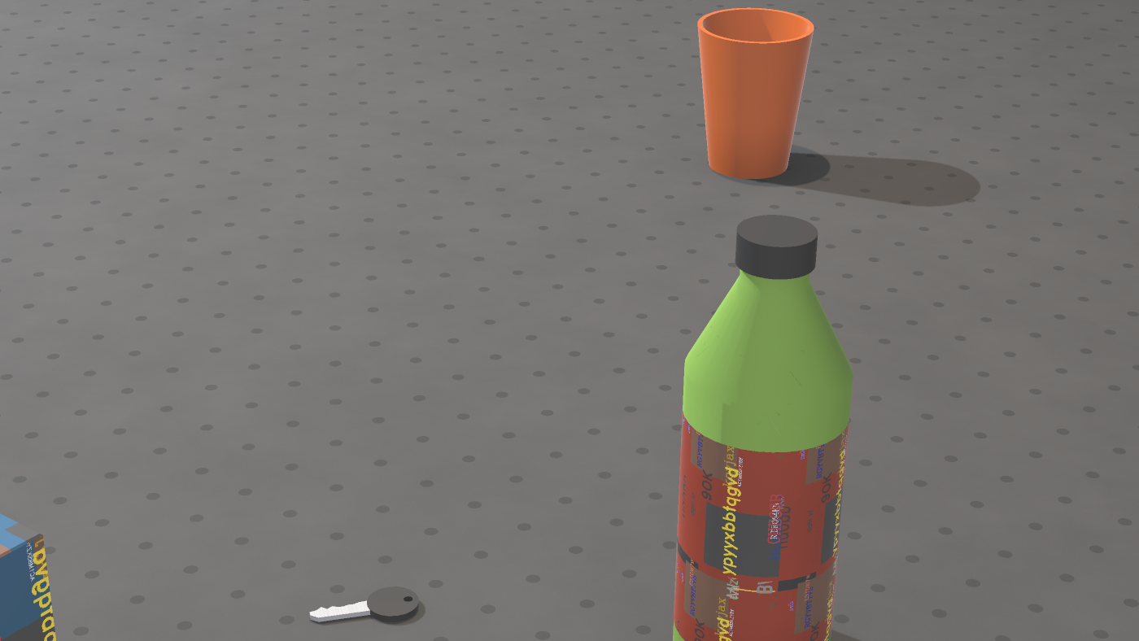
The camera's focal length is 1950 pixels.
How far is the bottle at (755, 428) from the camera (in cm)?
74.0
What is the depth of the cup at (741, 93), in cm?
124.6
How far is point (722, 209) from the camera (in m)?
1.23
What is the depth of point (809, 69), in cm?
147.3
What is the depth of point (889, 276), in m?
1.14
